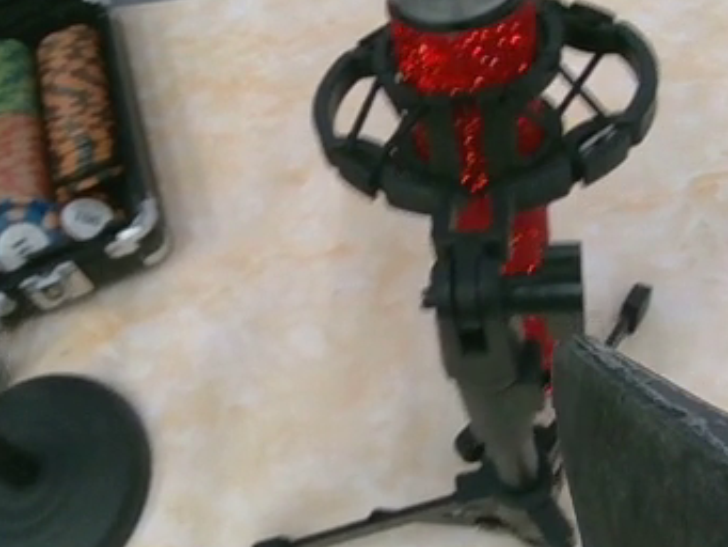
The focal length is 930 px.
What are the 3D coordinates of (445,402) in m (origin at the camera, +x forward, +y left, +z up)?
(0.410, -0.034, -0.056)

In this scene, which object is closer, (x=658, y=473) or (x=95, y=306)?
(x=658, y=473)

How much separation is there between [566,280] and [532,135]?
0.055 m

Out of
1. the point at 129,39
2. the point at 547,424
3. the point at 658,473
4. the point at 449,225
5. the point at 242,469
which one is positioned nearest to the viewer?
the point at 658,473

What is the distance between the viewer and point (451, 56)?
0.787 feet

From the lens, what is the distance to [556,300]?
219 mm

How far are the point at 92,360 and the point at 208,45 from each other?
220 millimetres

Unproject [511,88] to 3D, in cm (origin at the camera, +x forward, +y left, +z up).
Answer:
(24.4, -3.8, 4.9)

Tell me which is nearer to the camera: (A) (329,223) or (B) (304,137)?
(A) (329,223)

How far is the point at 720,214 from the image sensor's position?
16.78 inches

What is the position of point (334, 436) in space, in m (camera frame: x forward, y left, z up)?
(0.413, 0.014, -0.072)

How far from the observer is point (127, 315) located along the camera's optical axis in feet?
1.562

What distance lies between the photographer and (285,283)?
1.519ft

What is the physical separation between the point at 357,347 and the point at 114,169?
170mm

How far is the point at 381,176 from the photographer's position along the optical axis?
0.256 metres

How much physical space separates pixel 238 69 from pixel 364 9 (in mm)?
85

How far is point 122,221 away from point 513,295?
0.949 feet

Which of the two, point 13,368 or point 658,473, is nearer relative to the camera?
point 658,473

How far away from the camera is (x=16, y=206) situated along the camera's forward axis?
0.478m

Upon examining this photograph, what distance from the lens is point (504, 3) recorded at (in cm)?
23.5

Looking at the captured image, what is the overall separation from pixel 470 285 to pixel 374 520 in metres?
0.181

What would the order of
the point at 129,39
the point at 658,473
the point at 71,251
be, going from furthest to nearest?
1. the point at 129,39
2. the point at 71,251
3. the point at 658,473

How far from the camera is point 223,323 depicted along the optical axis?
0.459 meters
